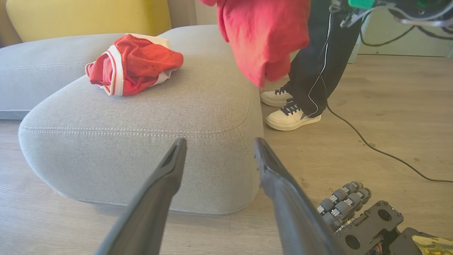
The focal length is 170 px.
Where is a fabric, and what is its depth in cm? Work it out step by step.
Position in the image: (137, 63)
Opposite edges: (114, 42), (150, 85)
Size in the image = sqrt((150 - 114)^2 + (85 - 42)^2) = 56 px
Real size: about 10.8 cm
Depth = focal length * real size / size in the image = 170 * 10.8 / 56 = 32.8 cm
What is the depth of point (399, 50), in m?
1.566
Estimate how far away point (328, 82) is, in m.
0.687
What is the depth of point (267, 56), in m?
0.182
